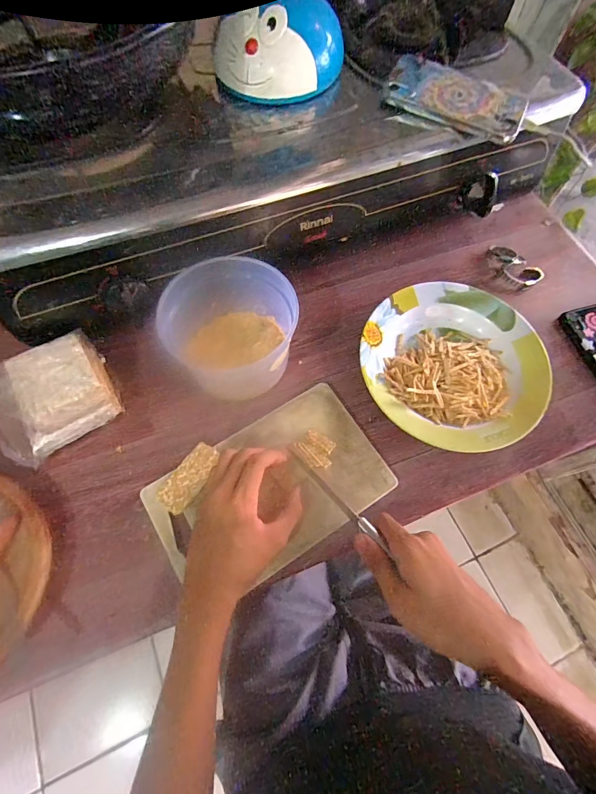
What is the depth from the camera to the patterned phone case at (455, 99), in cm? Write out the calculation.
Edge pixels: (387, 78), (523, 123)
True span across the line of sight ≈ 15.6 cm
Apparent span = √((523 - 387)² + (123 - 78)²) = 143 px
Focal length ≈ 370 px
Depth = focal length × true span / apparent span = 370 × 15.6 / 143 = 40.4 cm
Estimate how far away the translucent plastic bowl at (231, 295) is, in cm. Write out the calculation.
Edge pixels: (155, 323), (298, 323)
True span across the line of sight ≈ 16.4 cm
Apparent span = 298 - 155 = 143 px
Depth = focal length × true span / apparent span = 370 × 16.4 / 143 = 42.4 cm
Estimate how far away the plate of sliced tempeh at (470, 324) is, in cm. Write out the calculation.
Edge pixels: (360, 367), (551, 367)
True span across the line of sight ≈ 23.2 cm
Apparent span = 551 - 360 = 191 px
Depth = focal length × true span / apparent span = 370 × 23.2 / 191 = 44.9 cm
